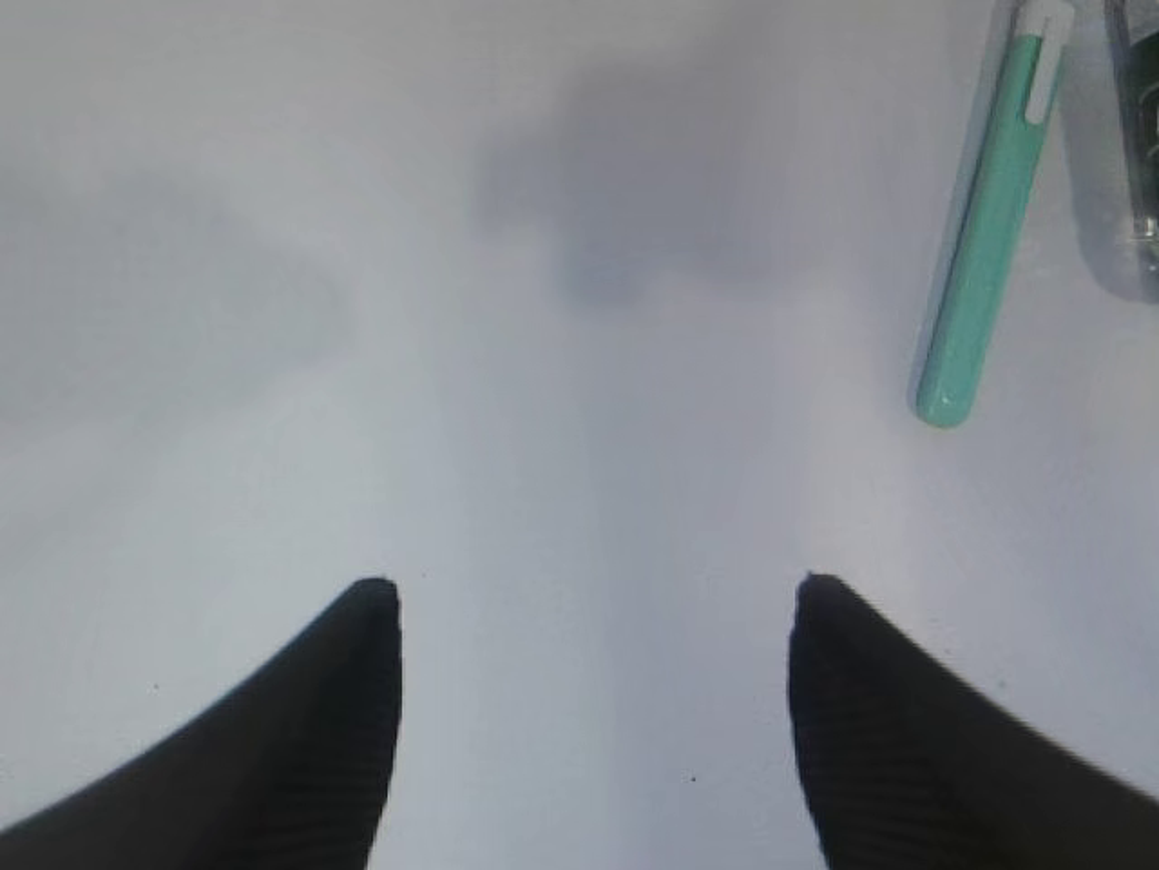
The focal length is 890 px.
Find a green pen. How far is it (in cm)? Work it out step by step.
Position in the image: (1016, 131)
Endpoints: (968, 205), (1022, 219)
Span in the image = √((1022 - 968)² + (219 - 205)²) = 56 px
Physical span ≈ 1.6 cm
Depth = focal length × physical span / span in the image = 890 × 1.6 / 56 = 25.4 cm
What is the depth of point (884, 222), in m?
0.27
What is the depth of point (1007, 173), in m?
0.26
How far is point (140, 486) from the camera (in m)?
0.25
